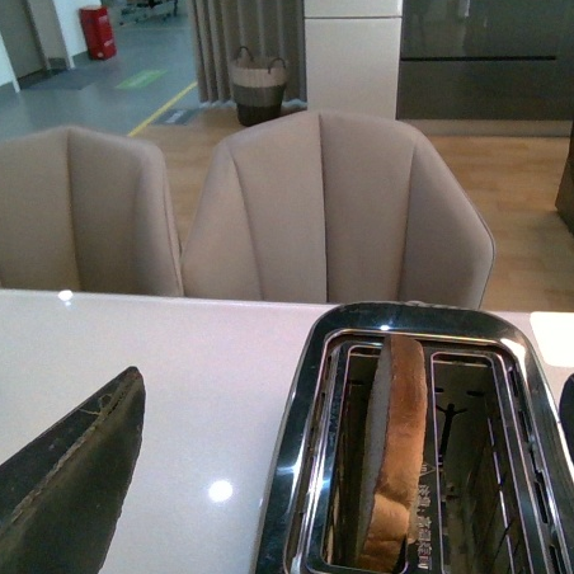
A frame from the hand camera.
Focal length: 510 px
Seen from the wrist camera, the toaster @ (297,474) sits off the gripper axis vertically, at 15 cm down.
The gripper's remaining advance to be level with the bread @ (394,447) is 8 cm.
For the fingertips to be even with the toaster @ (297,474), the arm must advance 9 cm.
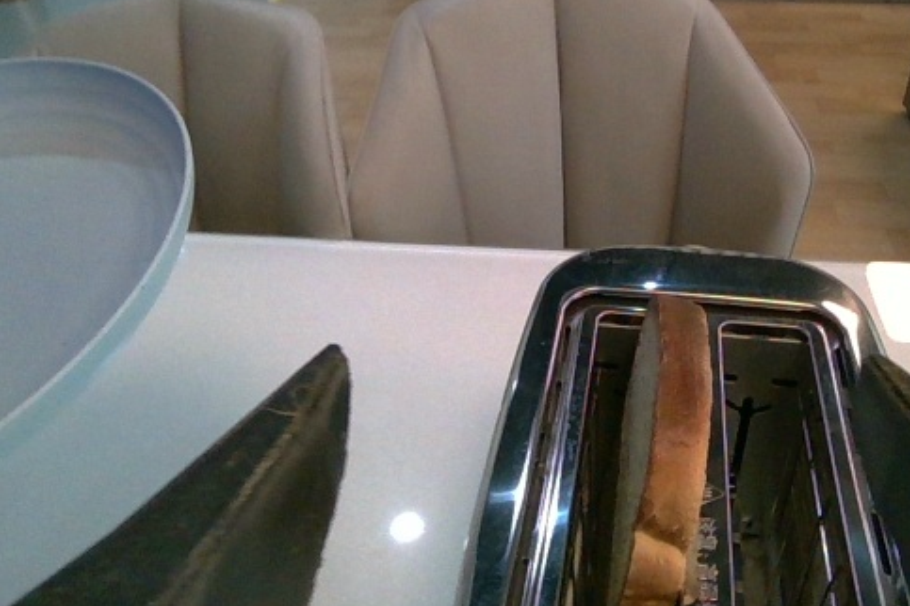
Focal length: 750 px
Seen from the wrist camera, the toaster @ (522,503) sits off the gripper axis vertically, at 14 cm down.
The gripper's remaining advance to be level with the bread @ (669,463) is 8 cm.
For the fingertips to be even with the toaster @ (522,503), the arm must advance 9 cm.
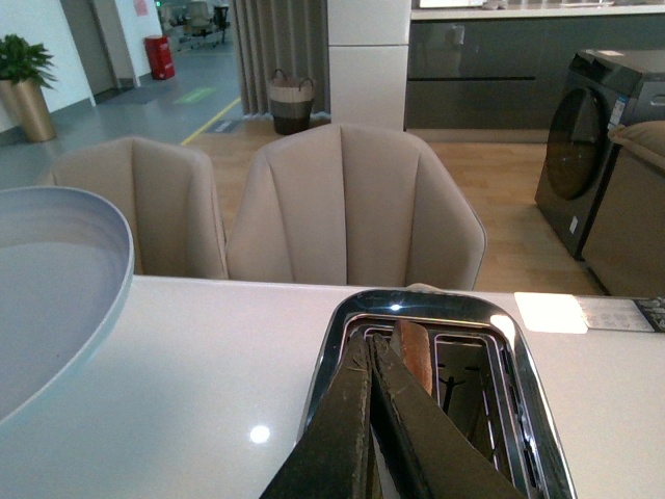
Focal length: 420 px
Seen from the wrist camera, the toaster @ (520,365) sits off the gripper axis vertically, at 14 cm down.
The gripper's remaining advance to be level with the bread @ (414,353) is 10 cm.
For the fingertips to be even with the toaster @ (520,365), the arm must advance 13 cm.
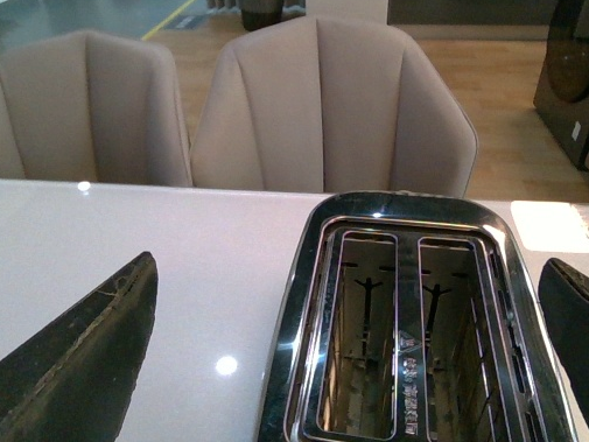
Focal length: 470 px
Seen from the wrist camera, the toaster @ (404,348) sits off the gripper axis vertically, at 14 cm down.
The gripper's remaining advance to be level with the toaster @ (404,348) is 10 cm.
